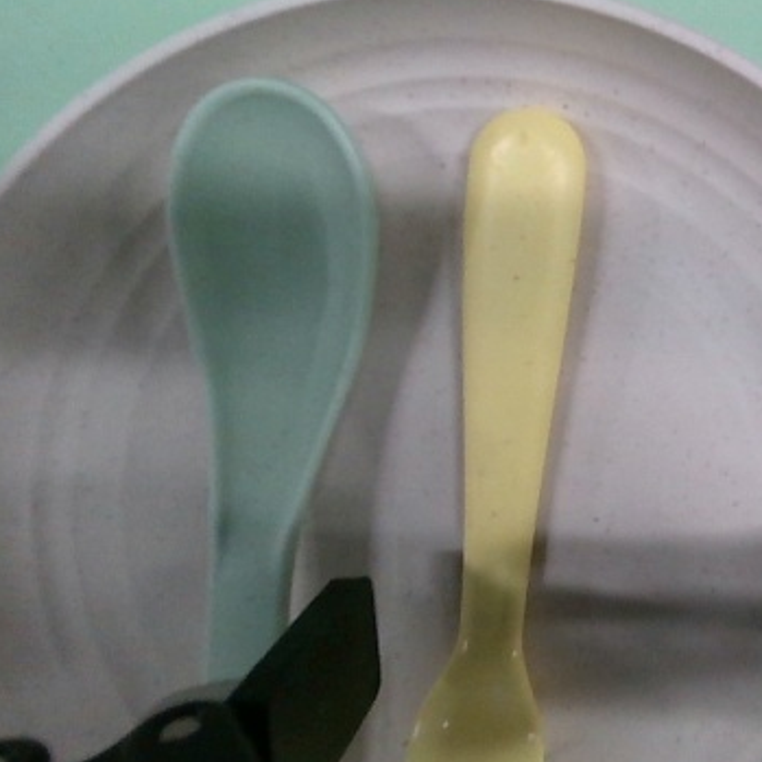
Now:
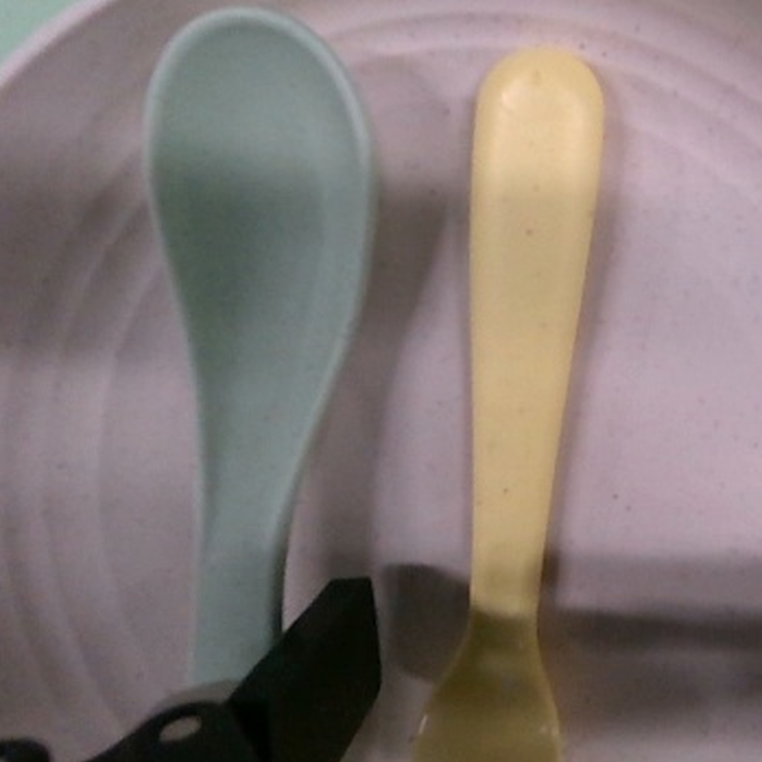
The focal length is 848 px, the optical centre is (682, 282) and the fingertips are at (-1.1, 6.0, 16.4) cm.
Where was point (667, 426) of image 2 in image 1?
[643, 455]
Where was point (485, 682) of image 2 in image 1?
[475, 686]
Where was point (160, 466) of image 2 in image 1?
[181, 480]
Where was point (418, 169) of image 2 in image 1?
[416, 217]
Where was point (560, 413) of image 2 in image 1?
[544, 444]
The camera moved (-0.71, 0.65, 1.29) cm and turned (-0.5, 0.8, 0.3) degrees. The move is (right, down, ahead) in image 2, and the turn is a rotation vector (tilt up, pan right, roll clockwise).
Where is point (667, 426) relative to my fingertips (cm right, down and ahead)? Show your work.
In image 1: (643, 455)
Lens distortion: small
Without the rotation = (643, 455) rotated by (0.5, -0.8, -0.3) degrees = (632, 448)
Disparity in x = 632 - 667 = -35 px
Pixels from centre = 632 - 682 = -50 px
Depth = (focal length * move right - pixels from centre * move ahead) / disparity = (848 * (-0.71) - (-50) * 1.29) / (-35) = (-602.08 - (-64.5)) / (-35) = -537.58 / (-35) = 15.4 cm
Right of the camera = (x - centre x) * depth / focal length = (667 - 682) * 15.4 / 848 = -0.3 cm
Down from the camera = (y - centre y) * depth / focal length = (426 - 282) * 15.4 / 848 = 2.6 cm
Offset = (right, down, depth) - fingertips = (-0.3, 2.6, 15.4) - (-1.1, 6.0, 16.4) = (0.8, -3.4, -1.0) cm
Between the fingers? no
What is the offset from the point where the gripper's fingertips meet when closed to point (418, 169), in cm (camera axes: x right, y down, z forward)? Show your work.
In image 1: (416, 217)
Lens distortion: small
Without the rotation = (416, 217) rotated by (0.5, -0.8, -0.3) degrees = (402, 211)
Disparity in y = 211 - 169 = 42 px
Pixels from centre = 211 - 282 = -71 px
Depth = (focal length * move down - pixels from centre * move ahead) / disparity = (848 * 0.65 - (-71) * 1.29) / 42 = (551.2 - (-91.59)) / 42 = 642.79 / 42 = 15.3 cm
Right of the camera = (x - centre x) * depth / focal length = (418 - 682) * 15.3 / 848 = -4.8 cm
Down from the camera = (y - centre y) * depth / focal length = (169 - 282) * 15.3 / 848 = -2.0 cm
Offset = (right, down, depth) - fingertips = (-4.8, -2.0, 15.3) - (-1.1, 6.0, 16.4) = (-3.7, -8.0, -1.1) cm
Between the fingers? no
